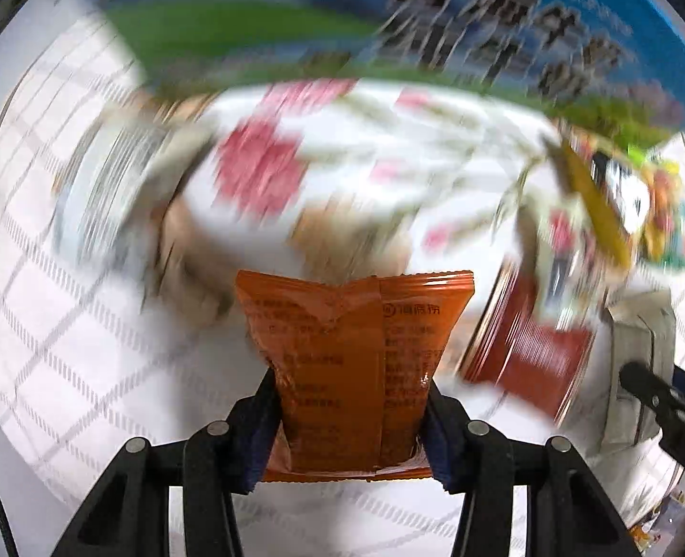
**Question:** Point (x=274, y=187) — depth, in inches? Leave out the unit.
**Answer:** 5.8

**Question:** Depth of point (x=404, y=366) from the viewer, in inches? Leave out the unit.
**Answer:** 3.4

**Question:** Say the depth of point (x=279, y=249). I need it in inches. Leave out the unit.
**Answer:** 5.8

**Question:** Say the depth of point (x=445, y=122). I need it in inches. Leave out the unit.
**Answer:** 5.8

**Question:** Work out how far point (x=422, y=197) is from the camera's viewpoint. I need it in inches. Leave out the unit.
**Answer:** 5.8

